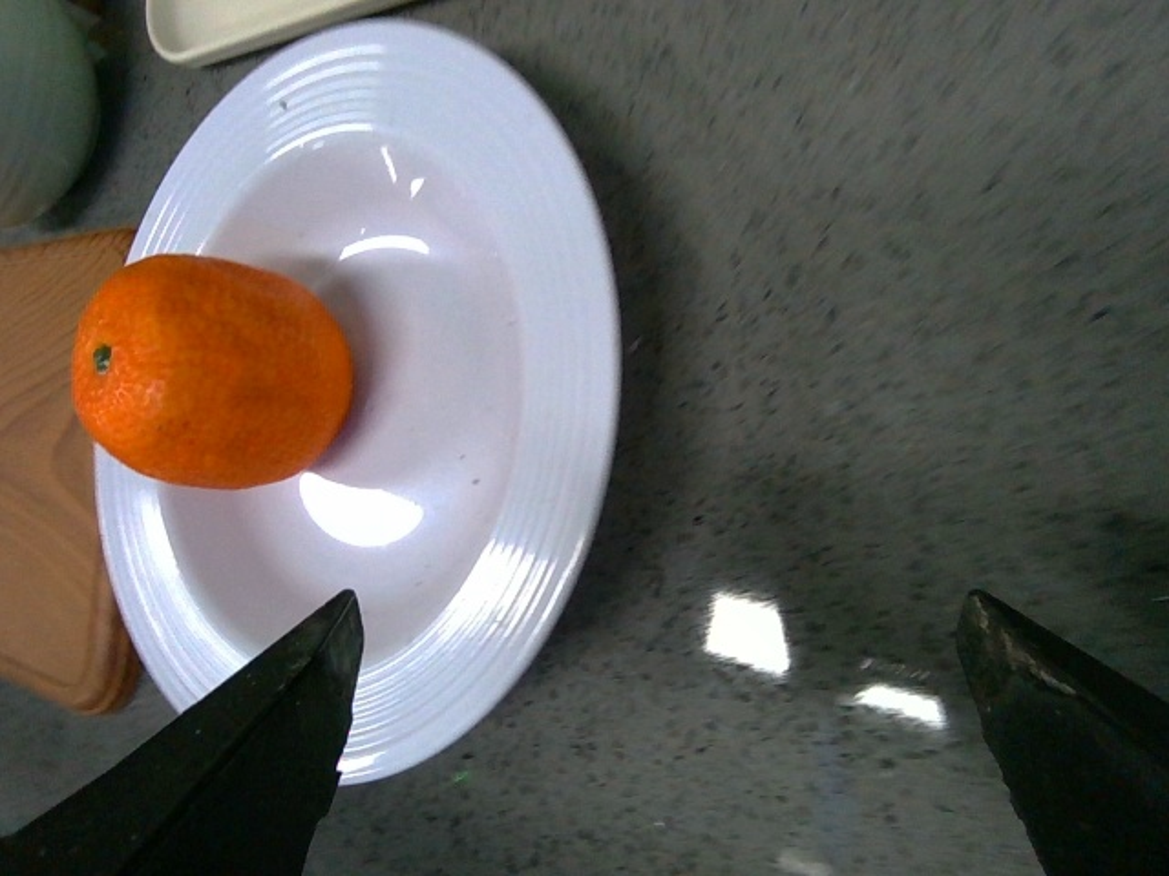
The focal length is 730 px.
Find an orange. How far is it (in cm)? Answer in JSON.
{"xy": [212, 365], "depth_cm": 19.4}
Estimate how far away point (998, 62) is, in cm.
15.7
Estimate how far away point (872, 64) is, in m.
0.170
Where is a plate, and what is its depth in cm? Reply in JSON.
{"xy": [384, 165], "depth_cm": 22.4}
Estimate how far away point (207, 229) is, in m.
0.250
